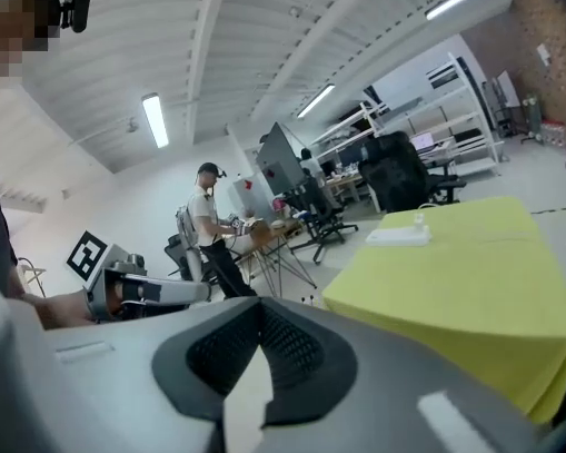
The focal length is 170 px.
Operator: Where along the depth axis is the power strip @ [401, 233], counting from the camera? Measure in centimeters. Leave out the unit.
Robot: 53.9
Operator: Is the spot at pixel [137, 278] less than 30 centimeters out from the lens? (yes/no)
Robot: yes
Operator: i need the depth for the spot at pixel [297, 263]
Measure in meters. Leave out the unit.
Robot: 2.365
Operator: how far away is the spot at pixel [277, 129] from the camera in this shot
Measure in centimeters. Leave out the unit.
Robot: 157.0
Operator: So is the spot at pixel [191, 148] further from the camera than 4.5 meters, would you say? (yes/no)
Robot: no
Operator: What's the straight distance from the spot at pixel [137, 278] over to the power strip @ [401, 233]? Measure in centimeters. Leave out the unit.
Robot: 70.4
